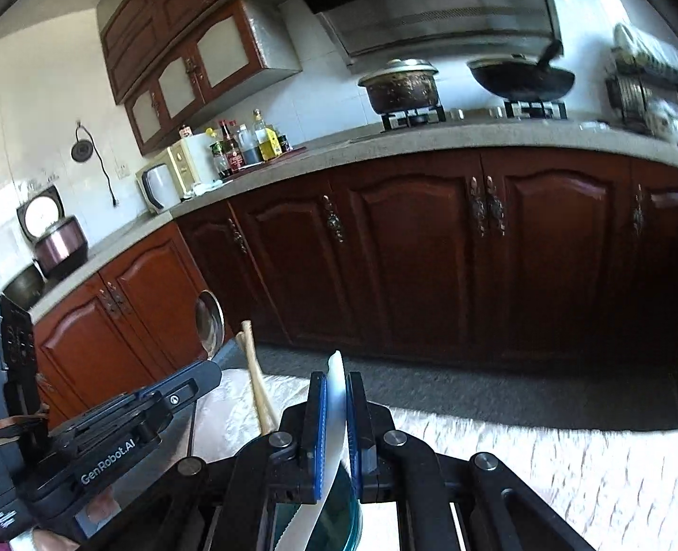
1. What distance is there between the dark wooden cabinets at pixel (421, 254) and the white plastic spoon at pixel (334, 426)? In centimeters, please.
About 71.0 centimeters
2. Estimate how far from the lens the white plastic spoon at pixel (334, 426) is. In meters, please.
About 0.102 meters
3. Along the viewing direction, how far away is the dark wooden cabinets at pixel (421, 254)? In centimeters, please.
About 76.6 centimeters
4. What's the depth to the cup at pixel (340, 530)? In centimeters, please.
About 14.0 centimeters
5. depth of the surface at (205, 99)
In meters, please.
About 1.051 meters
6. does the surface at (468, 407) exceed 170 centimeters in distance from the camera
No
